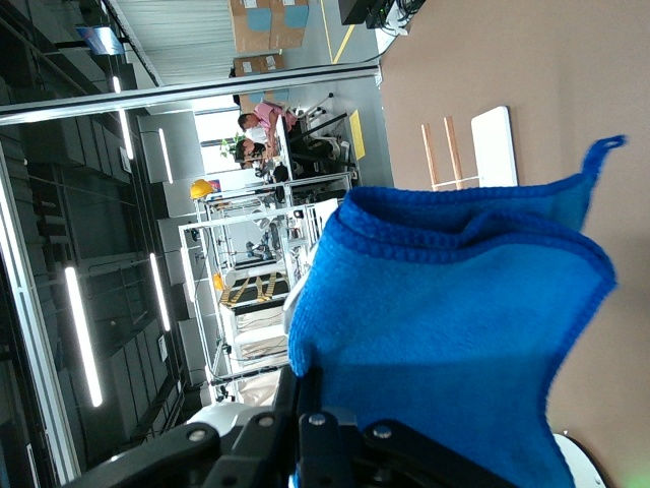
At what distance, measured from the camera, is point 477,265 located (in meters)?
0.143

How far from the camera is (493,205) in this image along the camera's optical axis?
14.4 cm

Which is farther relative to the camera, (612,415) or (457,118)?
(457,118)

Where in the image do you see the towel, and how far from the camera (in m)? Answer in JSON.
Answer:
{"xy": [457, 336], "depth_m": 0.150}

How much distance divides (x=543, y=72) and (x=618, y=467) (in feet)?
2.104

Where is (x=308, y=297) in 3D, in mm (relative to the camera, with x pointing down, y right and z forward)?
(19, -7, 142)

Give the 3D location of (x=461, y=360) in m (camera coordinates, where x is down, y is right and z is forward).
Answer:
(0.045, 0.053, 0.154)

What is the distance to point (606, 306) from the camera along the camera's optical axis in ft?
1.929

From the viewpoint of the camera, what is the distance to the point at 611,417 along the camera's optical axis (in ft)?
2.023

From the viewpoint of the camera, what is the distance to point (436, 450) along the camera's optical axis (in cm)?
10.0

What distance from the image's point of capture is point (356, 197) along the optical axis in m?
0.140

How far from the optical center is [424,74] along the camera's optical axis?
0.983 metres

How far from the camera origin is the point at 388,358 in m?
0.152

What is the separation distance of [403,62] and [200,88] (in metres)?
0.616

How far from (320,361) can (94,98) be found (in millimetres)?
1349

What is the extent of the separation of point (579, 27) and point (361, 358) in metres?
0.627

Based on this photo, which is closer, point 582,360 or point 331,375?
point 331,375

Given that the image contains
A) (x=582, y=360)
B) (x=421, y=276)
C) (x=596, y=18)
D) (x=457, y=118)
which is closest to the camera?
(x=421, y=276)
